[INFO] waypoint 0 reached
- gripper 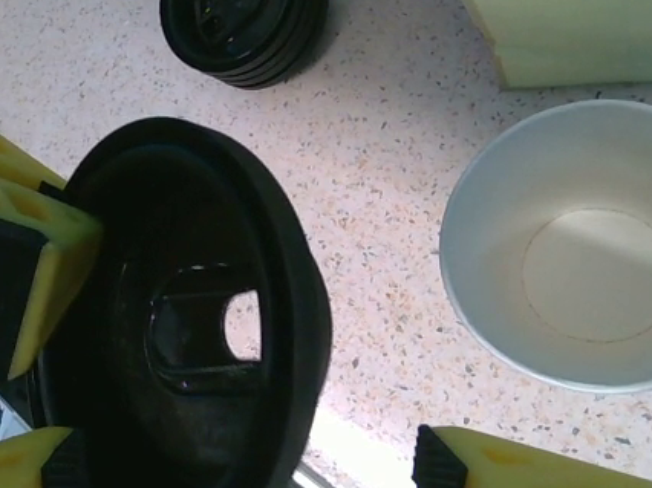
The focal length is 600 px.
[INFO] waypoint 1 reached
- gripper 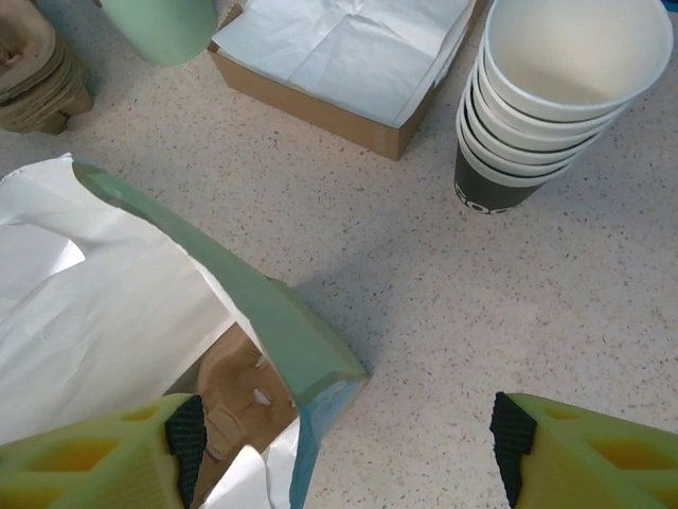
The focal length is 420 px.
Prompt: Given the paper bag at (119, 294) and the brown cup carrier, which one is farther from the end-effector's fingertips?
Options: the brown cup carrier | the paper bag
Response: the brown cup carrier

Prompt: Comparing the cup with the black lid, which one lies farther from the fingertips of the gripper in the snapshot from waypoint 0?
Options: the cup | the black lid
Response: the cup

